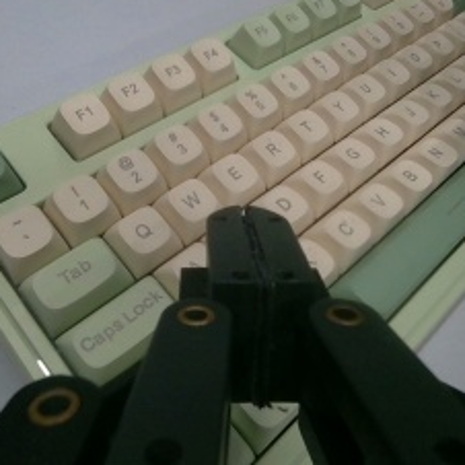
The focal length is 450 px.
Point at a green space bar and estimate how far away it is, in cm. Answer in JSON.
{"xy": [389, 272], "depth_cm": 13.8}
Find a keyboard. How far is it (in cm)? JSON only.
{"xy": [317, 116], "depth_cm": 16.9}
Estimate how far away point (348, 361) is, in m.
0.060
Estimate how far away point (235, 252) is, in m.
0.085
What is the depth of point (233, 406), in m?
0.100
